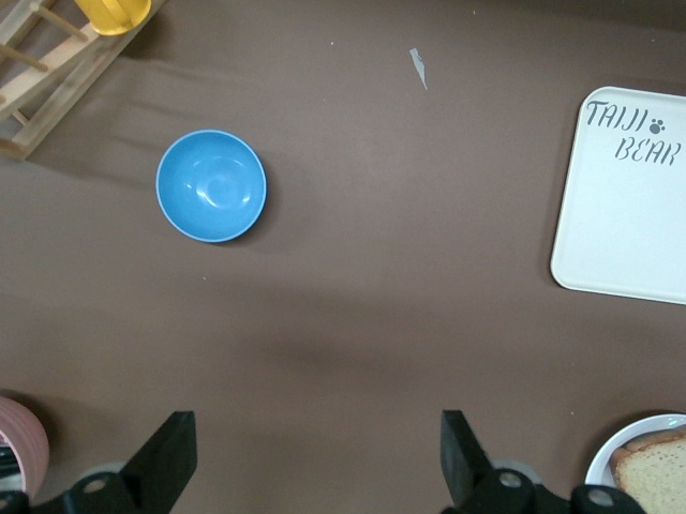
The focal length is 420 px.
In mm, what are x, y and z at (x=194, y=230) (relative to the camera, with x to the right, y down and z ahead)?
(-192, -39, 524)

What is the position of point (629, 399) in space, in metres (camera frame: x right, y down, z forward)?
(0.400, 0.195, 0.581)

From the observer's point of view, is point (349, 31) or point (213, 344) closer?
point (349, 31)

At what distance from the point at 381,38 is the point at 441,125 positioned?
0.446ft

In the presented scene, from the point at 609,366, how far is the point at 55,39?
2.832 ft

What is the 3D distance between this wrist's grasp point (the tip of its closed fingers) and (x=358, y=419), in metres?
0.46

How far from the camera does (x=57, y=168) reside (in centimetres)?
55.3

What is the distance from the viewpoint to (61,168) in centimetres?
55.3

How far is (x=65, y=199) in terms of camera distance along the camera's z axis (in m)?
0.56

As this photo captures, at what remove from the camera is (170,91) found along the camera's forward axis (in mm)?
540

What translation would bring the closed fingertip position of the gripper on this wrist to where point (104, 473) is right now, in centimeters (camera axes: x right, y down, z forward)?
(-5.3, -0.6, -5.6)

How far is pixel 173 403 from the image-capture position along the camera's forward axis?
0.59 metres

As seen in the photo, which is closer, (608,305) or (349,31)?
(349,31)

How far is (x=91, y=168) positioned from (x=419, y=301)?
0.48 meters

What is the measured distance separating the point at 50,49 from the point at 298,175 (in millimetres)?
357

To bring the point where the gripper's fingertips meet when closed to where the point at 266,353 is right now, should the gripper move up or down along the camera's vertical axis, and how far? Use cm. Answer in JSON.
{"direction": "down", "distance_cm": 6.6}

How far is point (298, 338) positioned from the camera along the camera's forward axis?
576 mm

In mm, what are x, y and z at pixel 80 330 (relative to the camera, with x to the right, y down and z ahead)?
(-373, 96, 579)

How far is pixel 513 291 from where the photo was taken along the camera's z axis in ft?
1.85

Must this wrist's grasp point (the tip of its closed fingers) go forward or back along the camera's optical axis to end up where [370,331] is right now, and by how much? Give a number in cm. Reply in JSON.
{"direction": "forward", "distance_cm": 41.0}

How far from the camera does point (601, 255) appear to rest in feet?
1.82

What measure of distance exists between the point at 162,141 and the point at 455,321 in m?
0.46

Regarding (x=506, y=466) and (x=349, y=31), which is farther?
(x=506, y=466)

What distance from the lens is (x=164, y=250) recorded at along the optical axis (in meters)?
0.56

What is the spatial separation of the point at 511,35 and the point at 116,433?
0.77 m
